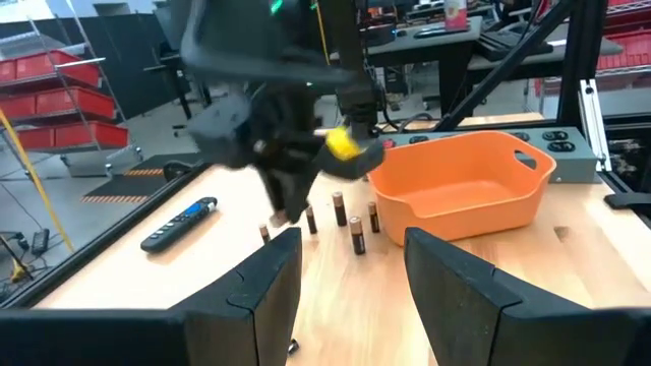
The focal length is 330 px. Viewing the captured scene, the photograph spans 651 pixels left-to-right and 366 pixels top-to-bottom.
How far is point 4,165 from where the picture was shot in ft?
13.018

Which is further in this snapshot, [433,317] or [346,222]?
[346,222]

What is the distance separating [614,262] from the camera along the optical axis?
0.332 metres

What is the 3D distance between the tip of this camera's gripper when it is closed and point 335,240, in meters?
0.349

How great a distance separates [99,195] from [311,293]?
3699 millimetres

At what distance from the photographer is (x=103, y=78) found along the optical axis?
146.77 inches

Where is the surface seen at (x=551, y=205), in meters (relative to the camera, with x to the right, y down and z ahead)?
(0.297, 0.026, 0.433)

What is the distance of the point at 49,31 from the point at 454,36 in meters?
4.359

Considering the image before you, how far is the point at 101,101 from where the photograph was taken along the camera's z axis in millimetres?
3655

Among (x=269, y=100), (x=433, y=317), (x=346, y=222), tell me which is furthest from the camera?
(x=346, y=222)

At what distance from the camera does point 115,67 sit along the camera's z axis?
13.862ft

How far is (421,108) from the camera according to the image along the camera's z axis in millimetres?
3246

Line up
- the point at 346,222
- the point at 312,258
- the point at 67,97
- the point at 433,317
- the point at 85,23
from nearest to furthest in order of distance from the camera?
the point at 433,317 → the point at 312,258 → the point at 346,222 → the point at 67,97 → the point at 85,23

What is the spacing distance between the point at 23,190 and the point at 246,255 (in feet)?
15.215

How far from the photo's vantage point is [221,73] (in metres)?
0.180

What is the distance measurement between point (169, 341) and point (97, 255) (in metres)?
0.610

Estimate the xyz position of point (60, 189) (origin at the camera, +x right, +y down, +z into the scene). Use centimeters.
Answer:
(-298.4, 3.4, 362.8)

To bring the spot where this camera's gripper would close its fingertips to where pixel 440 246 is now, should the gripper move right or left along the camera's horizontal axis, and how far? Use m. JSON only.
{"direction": "right", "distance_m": 0.020}

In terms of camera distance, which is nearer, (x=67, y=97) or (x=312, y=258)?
(x=312, y=258)

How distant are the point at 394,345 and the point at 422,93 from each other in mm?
3657

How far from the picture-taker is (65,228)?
2761mm

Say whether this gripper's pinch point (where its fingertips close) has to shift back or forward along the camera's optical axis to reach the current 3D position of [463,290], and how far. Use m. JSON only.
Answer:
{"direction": "back", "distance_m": 0.037}

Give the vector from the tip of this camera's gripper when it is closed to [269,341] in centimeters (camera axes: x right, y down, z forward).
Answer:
(-2.2, 1.3, -4.2)

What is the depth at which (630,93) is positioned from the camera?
79.86 inches

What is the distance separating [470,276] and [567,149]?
514 mm

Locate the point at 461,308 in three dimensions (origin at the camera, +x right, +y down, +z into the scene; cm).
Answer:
(3.0, 2.7, 7.3)
